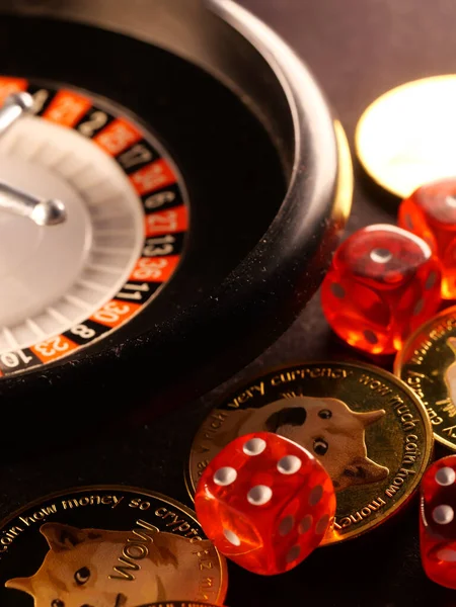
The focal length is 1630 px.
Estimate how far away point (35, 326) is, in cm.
28.0
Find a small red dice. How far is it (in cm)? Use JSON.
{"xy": [264, 503], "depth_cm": 23.3}
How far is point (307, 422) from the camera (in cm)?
26.2
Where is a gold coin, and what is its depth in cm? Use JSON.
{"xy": [334, 433], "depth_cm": 26.1}
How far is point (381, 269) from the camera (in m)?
0.269
